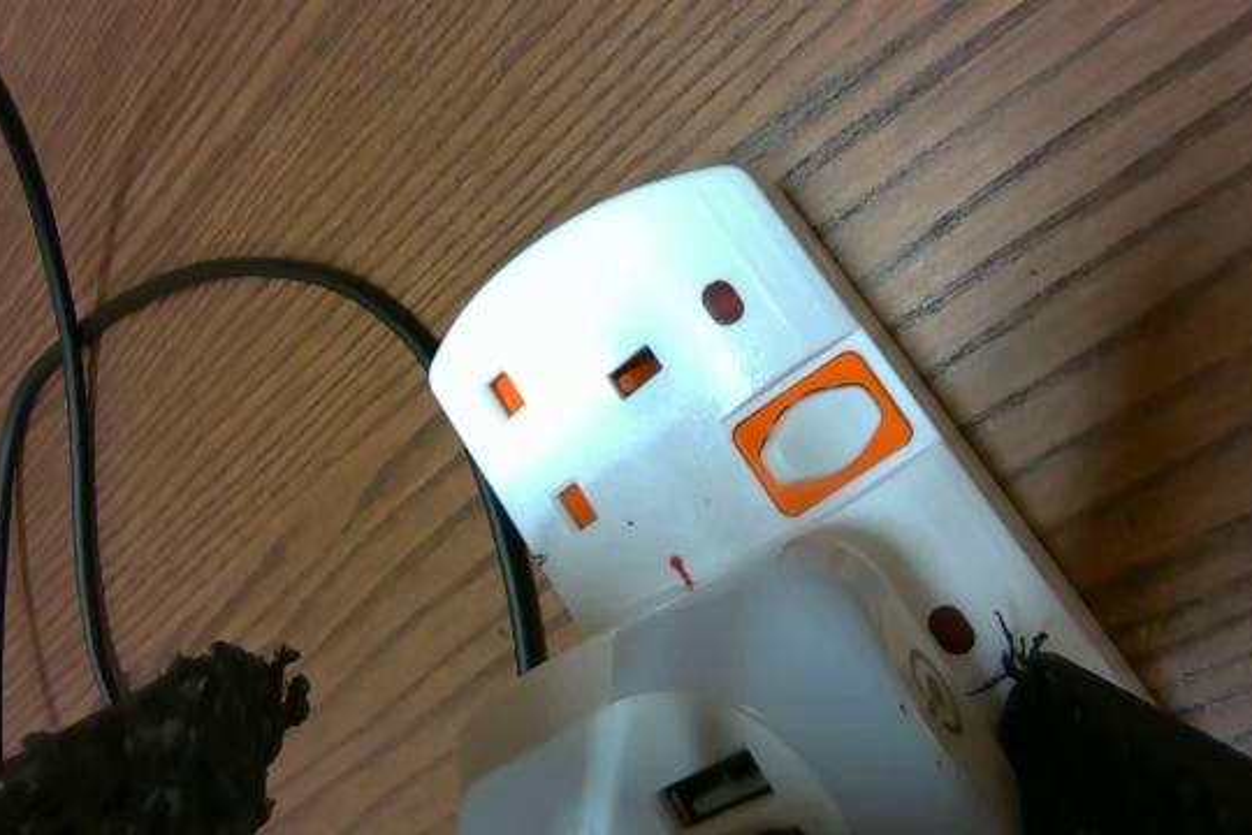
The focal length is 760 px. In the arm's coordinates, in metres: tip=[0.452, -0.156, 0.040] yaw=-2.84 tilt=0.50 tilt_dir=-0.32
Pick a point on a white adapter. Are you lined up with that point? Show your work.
White adapter: at (703, 743)
Going straight down, the gripper lands at: (647, 691)
Offset right in the picture ≈ 0.011 m
Offset up in the picture ≈ 0.002 m
Picture right, in the arm's axes = (cos(yaw), sin(yaw)) = (cos(-2.84), sin(-2.84)) = (-0.955, -0.297)
Picture up, in the arm's axes = (-sin(yaw), cos(yaw)) = (0.297, -0.955)
Move = offset right · picture right + offset up · picture up = 0.011 · (-0.955, -0.297) + 0.002 · (0.297, -0.955) = (-0.010, -0.005) m
New position = tip + move = (0.452, -0.156) + (-0.010, -0.005) = (0.442, -0.161) m
Length of the move = √((-0.010)² + (-0.005)²) = 0.011 m
Lined up (within 0.02 m)? 0.011 < 0.02, so yes
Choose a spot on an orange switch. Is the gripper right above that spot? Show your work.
Orange switch: at (819, 434)
Going straight down, the gripper lands at: (647, 691)
Offset right in the picture ≈ 0.016 m
Offset up in the picture ≈ 0.030 m
Picture right, in the arm's axes = (cos(yaw), sin(yaw)) = (cos(-2.84), sin(-2.84)) = (-0.955, -0.297)
Picture up, in the arm's axes = (-sin(yaw), cos(yaw)) = (0.297, -0.955)
Move = offset right · picture right + offset up · picture up = 0.016 · (-0.955, -0.297) + 0.030 · (0.297, -0.955) = (-0.006, -0.033) m
New position = tip + move = (0.452, -0.156) + (-0.006, -0.033) = (0.446, -0.189) m
Length of the move = √((-0.006)² + (-0.033)²) = 0.034 m
Lined up (within 0.02 m)? 0.034 ≥ 0.02, so no
